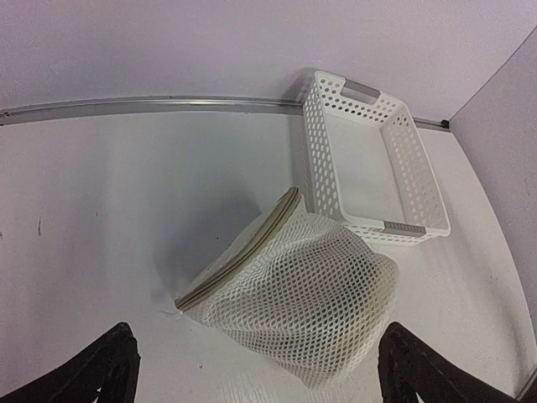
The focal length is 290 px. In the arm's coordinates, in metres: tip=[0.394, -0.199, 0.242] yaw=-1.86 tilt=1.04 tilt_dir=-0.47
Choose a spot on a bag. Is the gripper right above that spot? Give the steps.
Bag: at (299, 290)
Going straight down, the gripper lands at: (197, 352)
Offset right in the image ≈ 0.066 m
Offset up in the image ≈ 0.050 m
Image right, in the arm's axes = (cos(yaw), sin(yaw)) = (cos(-1.86), sin(-1.86)) = (-0.285, -0.958)
Image up, in the arm's axes = (-sin(yaw), cos(yaw)) = (0.958, -0.285)
Move = offset right · image right + offset up · image up = 0.066 · (-0.285, -0.958) + 0.050 · (0.958, -0.285) = (0.029, -0.077) m
Target = tip + move = (0.394, -0.199) + (0.029, -0.077) = (0.423, -0.276) m
Distance to move = √(0.029² + (-0.077)²) = 0.082 m
Lined up (within 0.02 m)? 0.082 ≥ 0.02, so no
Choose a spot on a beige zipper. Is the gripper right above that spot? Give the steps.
Beige zipper: at (288, 203)
Going straight down, the gripper lands at: (197, 352)
Offset right in the image ≈ 0.046 m
Offset up in the image ≈ 0.110 m
Image right, in the arm's axes = (cos(yaw), sin(yaw)) = (cos(-1.86), sin(-1.86)) = (-0.285, -0.958)
Image up, in the arm's axes = (-sin(yaw), cos(yaw)) = (0.958, -0.285)
Move = offset right · image right + offset up · image up = 0.046 · (-0.285, -0.958) + 0.110 · (0.958, -0.285) = (0.092, -0.075) m
Target = tip + move = (0.394, -0.199) + (0.092, -0.075) = (0.486, -0.274) m
Distance to move = √(0.092² + (-0.075)²) = 0.119 m
Lined up (within 0.02 m)? 0.119 ≥ 0.02, so no
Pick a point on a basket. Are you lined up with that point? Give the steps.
Basket: at (367, 178)
Going straight down, the gripper lands at: (197, 352)
Offset right in the image ≈ 0.265 m
Offset up in the image ≈ 0.282 m
Image right, in the arm's axes = (cos(yaw), sin(yaw)) = (cos(-1.86), sin(-1.86)) = (-0.285, -0.958)
Image up, in the arm's axes = (-sin(yaw), cos(yaw)) = (0.958, -0.285)
Move = offset right · image right + offset up · image up = 0.265 · (-0.285, -0.958) + 0.282 · (0.958, -0.285) = (0.195, -0.334) m
Target = tip + move = (0.394, -0.199) + (0.195, -0.334) = (0.589, -0.533) m
Distance to move = √(0.195² + (-0.334)²) = 0.387 m
Lined up (within 0.02 m)? 0.387 ≥ 0.02, so no
